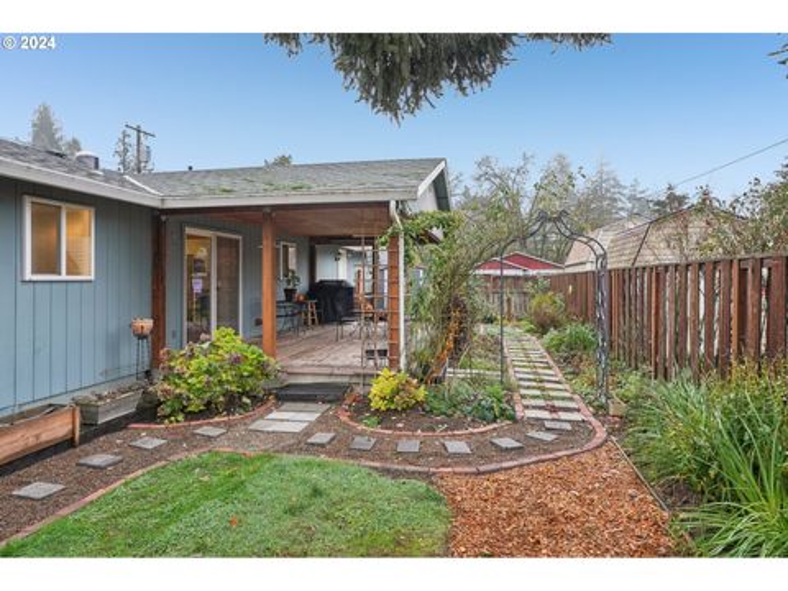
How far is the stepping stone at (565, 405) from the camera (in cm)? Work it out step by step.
Edge pixels: (548, 404), (578, 407)
Physical size: about 38.5 cm
Size in the image = sqrt((578 - 548)^2 + (407 - 404)^2) = 30 px
Focal length: about 460 px
Distance = focal length * physical size / size in the image = 460 * 38.5 / 30 = 590.3 cm
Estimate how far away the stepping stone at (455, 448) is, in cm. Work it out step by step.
Edge pixels: (444, 447), (470, 447)
Physical size: about 23.6 cm
Size in the image = 470 - 444 = 26 px
Distance = focal length * physical size / size in the image = 460 * 23.6 / 26 = 417.5 cm
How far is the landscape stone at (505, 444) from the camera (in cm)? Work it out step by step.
Edge pixels: (492, 443), (521, 443)
Physical size: about 27.6 cm
Size in the image = 521 - 492 = 29 px
Distance = focal length * physical size / size in the image = 460 * 27.6 / 29 = 437.8 cm
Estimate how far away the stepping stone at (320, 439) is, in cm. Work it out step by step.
Edge pixels: (307, 439), (334, 438)
Physical size: about 25.8 cm
Size in the image = sqrt((334 - 307)^2 + (439 - 438)^2) = 27 px
Distance = focal length * physical size / size in the image = 460 * 25.8 / 27 = 439.6 cm
